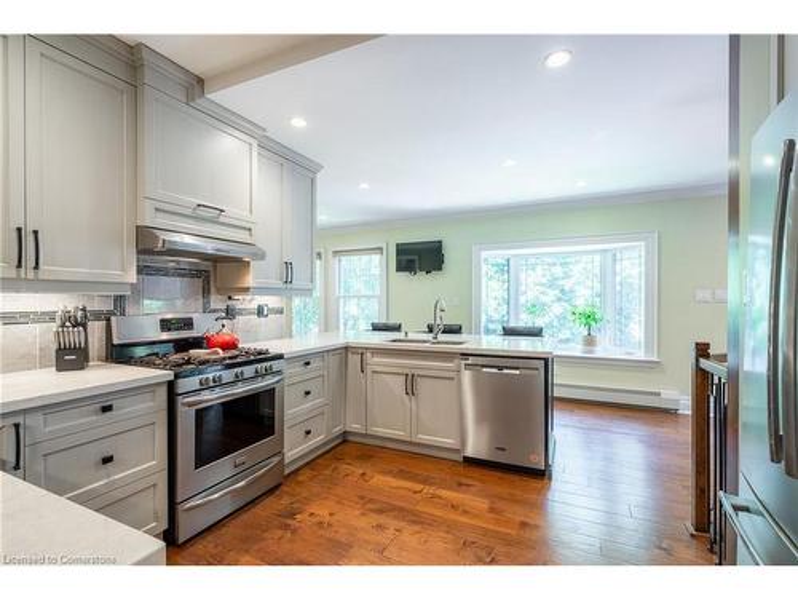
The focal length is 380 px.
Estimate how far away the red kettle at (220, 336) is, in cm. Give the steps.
Edges: (204, 339), (239, 339)
Real size ≈ 22.2 cm
Size in pixels = 239 - 204 = 35 px
Depth = focal length * real size / size in pixels = 380 * 22.2 / 35 = 241.0 cm
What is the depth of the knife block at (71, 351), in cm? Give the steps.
Edges: (71, 325), (71, 371)
Real size ≈ 21.7 cm
Size in pixels = 371 - 325 = 46 px
Depth = focal length * real size / size in pixels = 380 * 21.7 / 46 = 179.3 cm
